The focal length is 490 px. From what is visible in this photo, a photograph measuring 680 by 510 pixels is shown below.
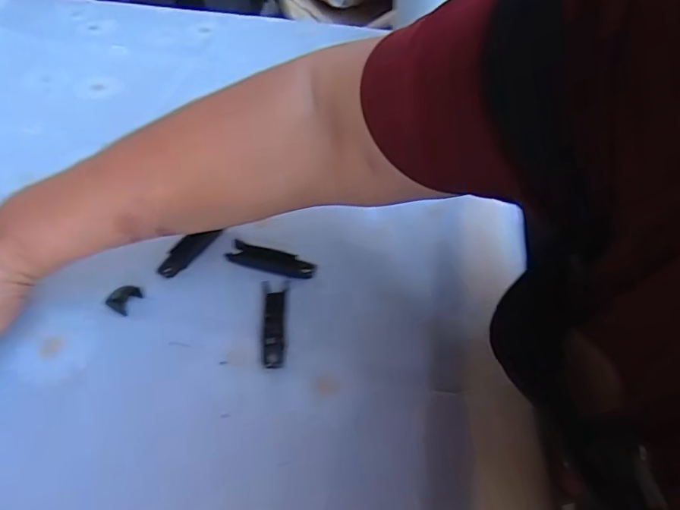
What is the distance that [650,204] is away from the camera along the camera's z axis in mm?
221

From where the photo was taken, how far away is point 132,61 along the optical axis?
540 mm

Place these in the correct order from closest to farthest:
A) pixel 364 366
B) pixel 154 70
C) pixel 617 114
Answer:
pixel 617 114, pixel 364 366, pixel 154 70

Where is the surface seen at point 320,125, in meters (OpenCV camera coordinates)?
(-0.011, -0.075, 0.282)

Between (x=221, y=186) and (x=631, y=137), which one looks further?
(x=221, y=186)

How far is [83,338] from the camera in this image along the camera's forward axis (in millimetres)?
307

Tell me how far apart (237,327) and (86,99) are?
13.00 inches

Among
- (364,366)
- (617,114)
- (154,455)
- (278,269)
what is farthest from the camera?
(278,269)

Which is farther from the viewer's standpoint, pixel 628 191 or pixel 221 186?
pixel 221 186

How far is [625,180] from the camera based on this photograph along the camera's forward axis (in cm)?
22.4

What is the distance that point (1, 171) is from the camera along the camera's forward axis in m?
0.413

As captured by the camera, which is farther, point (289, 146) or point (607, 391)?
point (289, 146)

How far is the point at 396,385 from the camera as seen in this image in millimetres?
296

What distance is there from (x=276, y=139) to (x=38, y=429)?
20.8 centimetres

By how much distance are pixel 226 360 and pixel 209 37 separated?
443 mm

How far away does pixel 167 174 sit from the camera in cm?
27.6

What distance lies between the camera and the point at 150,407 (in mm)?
283

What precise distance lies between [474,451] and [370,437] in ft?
0.195

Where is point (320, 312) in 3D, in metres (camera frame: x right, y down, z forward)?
(-0.013, 0.038, 0.326)

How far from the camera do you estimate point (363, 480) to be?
270 mm

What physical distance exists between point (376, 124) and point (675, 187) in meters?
0.141

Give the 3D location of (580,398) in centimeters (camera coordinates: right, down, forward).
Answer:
(12.5, 7.5, 25.4)

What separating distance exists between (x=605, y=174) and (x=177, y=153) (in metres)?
0.224
